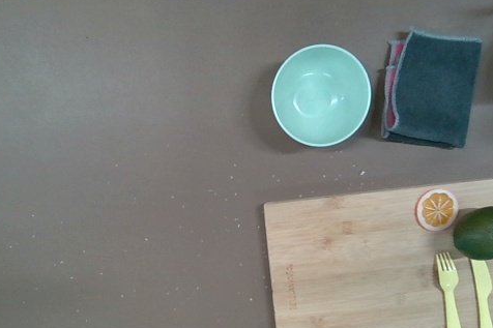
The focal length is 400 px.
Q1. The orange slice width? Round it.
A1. approx. 6 cm

